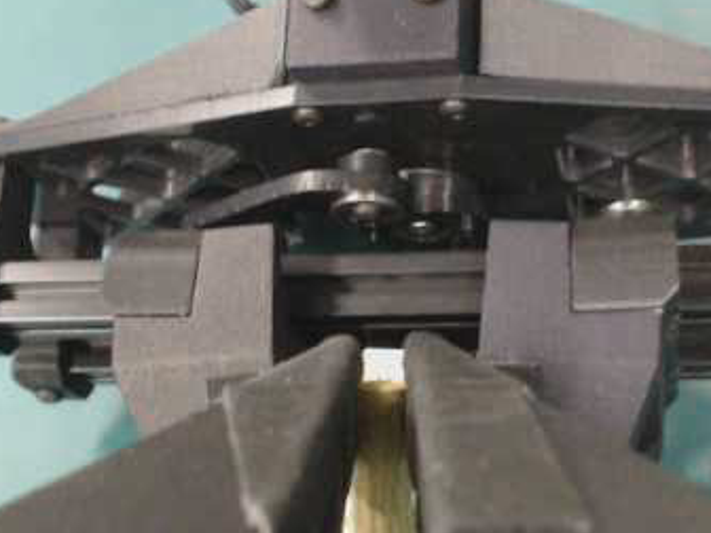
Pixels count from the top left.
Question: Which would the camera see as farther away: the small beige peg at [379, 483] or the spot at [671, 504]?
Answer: small beige peg at [379, 483]

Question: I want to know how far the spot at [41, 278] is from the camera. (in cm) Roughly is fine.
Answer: 22

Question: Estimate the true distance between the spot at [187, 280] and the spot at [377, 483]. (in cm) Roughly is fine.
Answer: 7

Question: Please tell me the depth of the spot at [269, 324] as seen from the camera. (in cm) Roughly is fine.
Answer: 20

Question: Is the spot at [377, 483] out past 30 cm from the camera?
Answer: nope

